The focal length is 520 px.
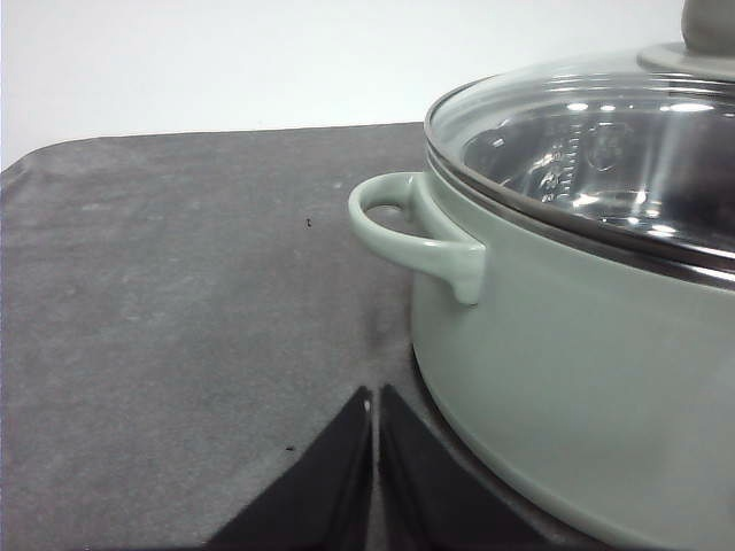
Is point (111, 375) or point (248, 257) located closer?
point (111, 375)

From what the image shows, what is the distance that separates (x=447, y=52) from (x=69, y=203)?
486 mm

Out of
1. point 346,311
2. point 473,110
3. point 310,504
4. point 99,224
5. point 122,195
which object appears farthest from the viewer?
point 122,195

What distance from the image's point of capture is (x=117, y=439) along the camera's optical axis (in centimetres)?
27.2

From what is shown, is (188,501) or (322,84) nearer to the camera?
(188,501)

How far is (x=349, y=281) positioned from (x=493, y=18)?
47.2 centimetres

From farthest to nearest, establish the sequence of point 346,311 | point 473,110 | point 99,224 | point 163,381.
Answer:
point 99,224 > point 346,311 > point 163,381 > point 473,110

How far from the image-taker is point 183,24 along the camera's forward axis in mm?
639

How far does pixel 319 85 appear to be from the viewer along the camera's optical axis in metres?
0.694

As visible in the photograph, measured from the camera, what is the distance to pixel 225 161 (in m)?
0.618

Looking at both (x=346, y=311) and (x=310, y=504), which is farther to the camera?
(x=346, y=311)

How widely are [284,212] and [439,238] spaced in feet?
1.052

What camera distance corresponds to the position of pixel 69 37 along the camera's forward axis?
2.070 feet

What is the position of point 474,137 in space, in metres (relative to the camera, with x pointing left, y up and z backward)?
(-0.047, 0.070, -0.265)

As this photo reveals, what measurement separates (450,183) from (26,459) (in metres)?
0.249

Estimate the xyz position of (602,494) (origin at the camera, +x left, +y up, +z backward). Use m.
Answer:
(-0.075, -0.075, -0.178)

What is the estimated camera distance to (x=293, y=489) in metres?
0.082

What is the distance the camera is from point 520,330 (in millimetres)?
178

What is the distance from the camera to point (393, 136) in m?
0.687

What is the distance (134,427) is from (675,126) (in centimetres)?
35.6

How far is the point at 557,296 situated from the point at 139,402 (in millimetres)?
240

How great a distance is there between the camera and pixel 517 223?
0.164 m

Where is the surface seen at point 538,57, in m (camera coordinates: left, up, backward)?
(-0.211, 0.294, -0.711)
